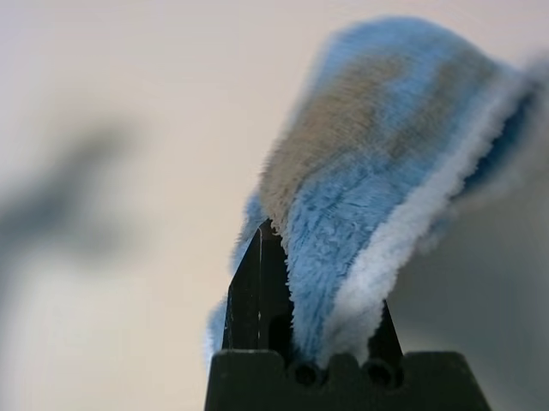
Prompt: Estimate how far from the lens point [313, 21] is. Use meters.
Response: 0.246 meters.

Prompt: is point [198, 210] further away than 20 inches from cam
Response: No.

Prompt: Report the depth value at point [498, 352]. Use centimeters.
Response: 17.1 centimeters.

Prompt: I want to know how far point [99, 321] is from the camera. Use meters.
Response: 0.272 meters.

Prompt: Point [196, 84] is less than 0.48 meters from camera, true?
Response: Yes.

